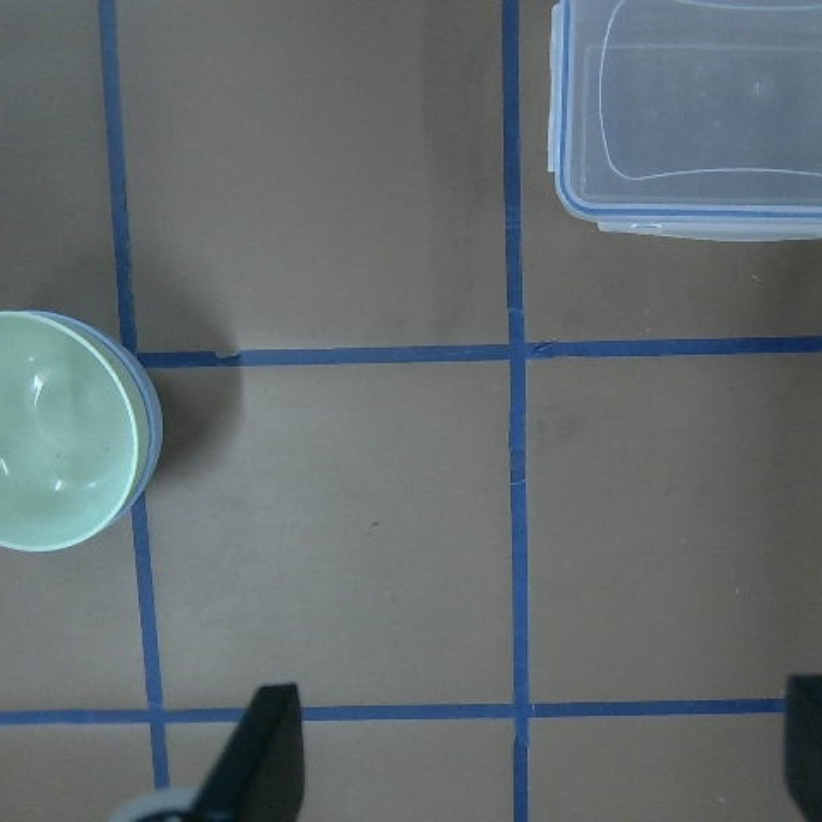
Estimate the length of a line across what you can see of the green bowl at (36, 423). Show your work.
Physical span: about 13.5 cm
Opposite edges: (37, 315), (37, 550)
Apparent span = 550 - 315 = 235 px
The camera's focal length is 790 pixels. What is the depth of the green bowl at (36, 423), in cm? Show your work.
Distance = focal length * physical span / apparent span = 790 * 13.5 / 235 = 45.4 cm
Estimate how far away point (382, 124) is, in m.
0.482
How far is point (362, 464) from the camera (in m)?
0.509
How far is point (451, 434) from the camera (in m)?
0.505
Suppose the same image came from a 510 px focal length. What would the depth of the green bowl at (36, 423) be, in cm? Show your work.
Distance = focal length * physical span / apparent span = 510 * 13.5 / 235 = 29.3 cm
